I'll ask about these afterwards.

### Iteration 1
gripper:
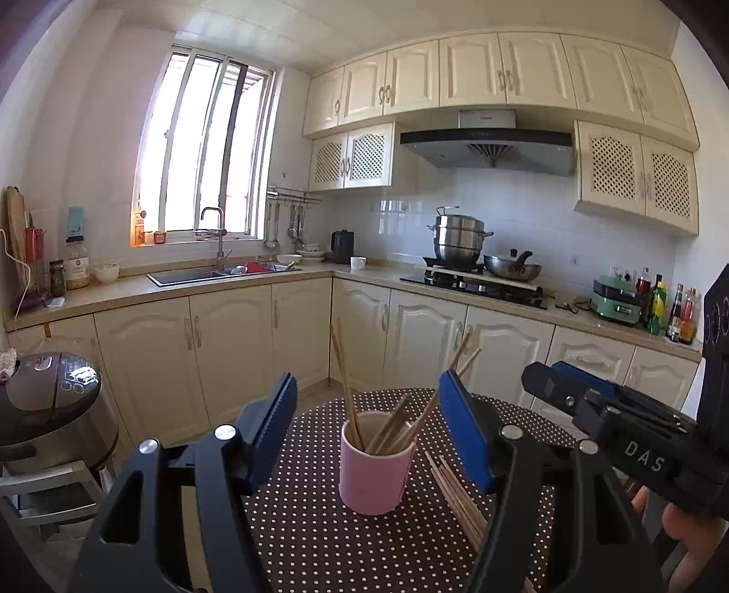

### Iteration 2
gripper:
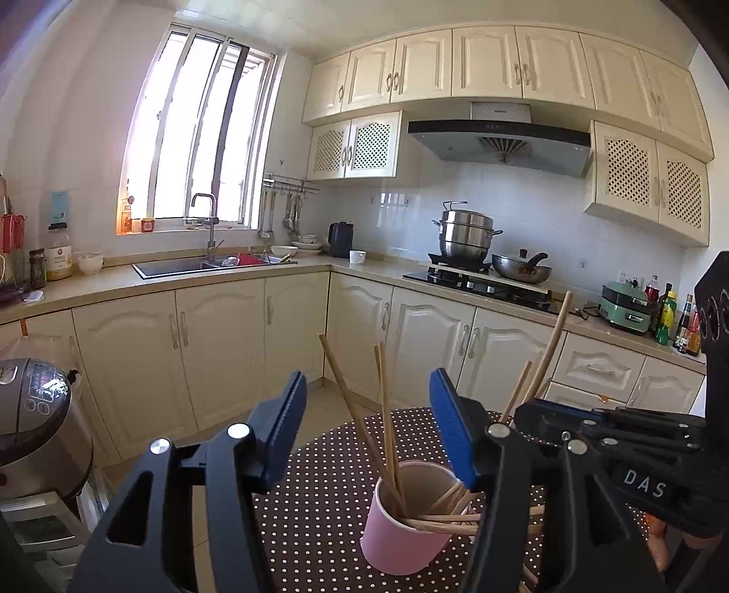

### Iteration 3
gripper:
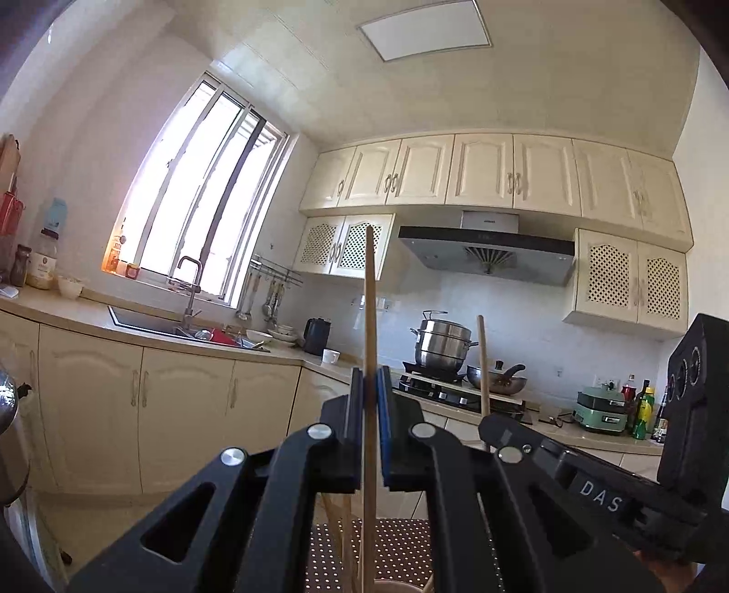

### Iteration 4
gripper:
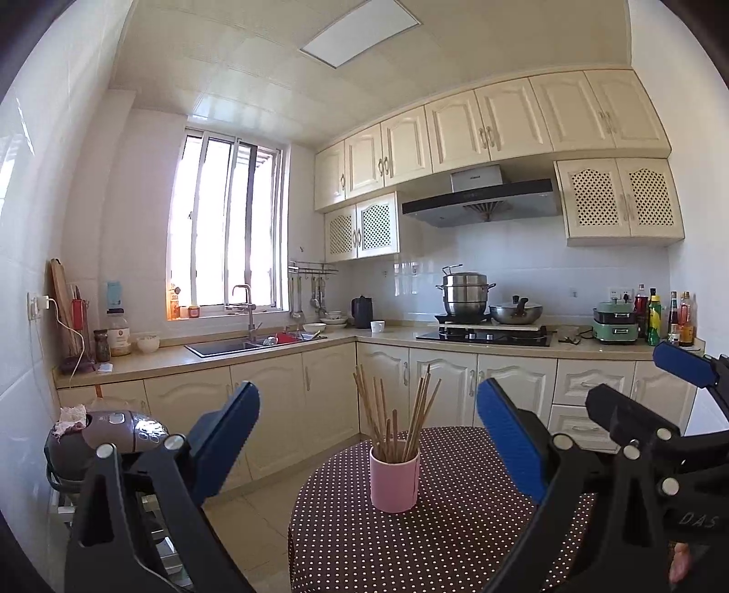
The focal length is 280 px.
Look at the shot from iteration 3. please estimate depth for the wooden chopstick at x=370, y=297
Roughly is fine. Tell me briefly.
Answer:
I'd estimate 15 centimeters.
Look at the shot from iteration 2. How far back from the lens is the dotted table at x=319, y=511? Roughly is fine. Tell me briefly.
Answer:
25 centimeters.
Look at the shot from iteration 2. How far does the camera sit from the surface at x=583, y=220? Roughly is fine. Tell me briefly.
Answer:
Roughly 118 centimeters.
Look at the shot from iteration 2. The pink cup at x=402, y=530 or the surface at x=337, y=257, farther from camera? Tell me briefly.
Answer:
That's the surface at x=337, y=257.
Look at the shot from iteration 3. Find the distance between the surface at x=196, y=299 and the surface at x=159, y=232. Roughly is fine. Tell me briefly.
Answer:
roughly 47 centimeters
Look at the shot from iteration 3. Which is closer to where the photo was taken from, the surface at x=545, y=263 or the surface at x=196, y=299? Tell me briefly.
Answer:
The closer one is the surface at x=545, y=263.
